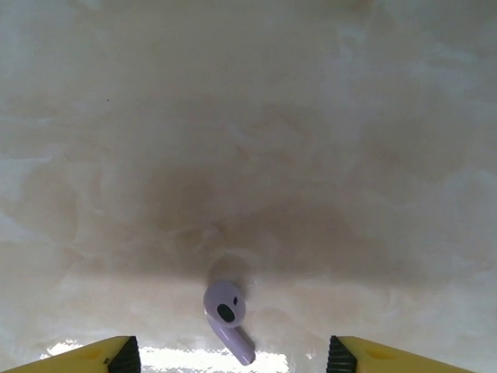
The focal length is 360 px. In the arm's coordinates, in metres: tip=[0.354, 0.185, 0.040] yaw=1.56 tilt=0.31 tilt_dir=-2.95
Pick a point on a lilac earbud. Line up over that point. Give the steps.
Lilac earbud: at (225, 308)
Where the gripper would land: (238, 318)
Gap right in the picture ~ -0.004 m
Gap up in the picture ~ 0.003 m
Picture right, in the arm's axes = (cos(yaw), sin(yaw)) = (cos(1.56), sin(1.56)) = (0.011, 1.000)
Picture up, in the arm's axes = (-sin(yaw), cos(yaw)) = (-1.000, 0.011)
Move = gap right * picture right + gap up * picture up = -0.004 * (0.011, 1.000) + 0.003 * (-1.000, 0.011) = (-0.003, -0.004) m
New position = tip + move = (0.354, 0.185) + (-0.003, -0.004) = (0.351, 0.181) m
Distance to move = sqrt((-0.003)**2 + (-0.004)**2) = 0.005 m
Already lined up (within 0.02 m)? 0.005 < 0.02, so yes
